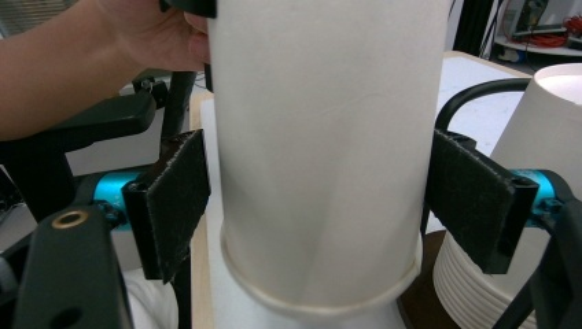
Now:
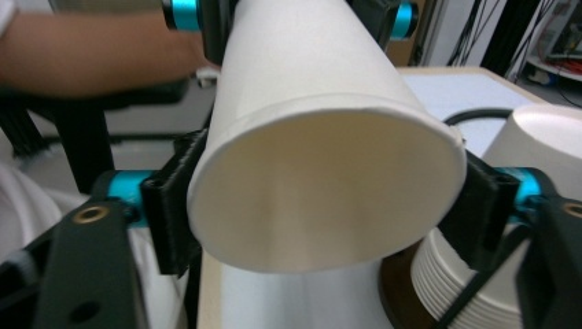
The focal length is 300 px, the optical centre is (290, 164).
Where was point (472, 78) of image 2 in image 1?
[451, 62]
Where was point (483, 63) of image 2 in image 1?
[456, 47]
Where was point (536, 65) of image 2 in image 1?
[503, 44]
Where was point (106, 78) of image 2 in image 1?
[58, 116]
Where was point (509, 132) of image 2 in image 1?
[536, 102]
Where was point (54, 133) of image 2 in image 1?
hidden
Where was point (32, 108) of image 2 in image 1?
out of view
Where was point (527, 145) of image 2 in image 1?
[566, 113]
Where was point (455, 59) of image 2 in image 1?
hidden
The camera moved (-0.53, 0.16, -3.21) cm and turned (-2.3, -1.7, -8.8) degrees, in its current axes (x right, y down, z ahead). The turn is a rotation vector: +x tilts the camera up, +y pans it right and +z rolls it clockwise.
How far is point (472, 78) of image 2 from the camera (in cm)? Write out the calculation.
Match in image 1: (451, 62)
Lens distortion: small
Corrected for the turn = (451, 62) rotated by (2.3, 1.7, 8.8) degrees = (480, 74)
Shift in x = 480 - 472 = 8 px, too small to triangulate
Depth by eye ≈ 57.6 cm
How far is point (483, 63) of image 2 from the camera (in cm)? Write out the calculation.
Match in image 1: (456, 47)
Lens distortion: small
Corrected for the turn = (456, 47) rotated by (2.3, 1.7, 8.8) degrees = (488, 59)
Shift in x = 488 - 483 = 5 px, too small to triangulate
Depth by eye ≈ 133.2 cm
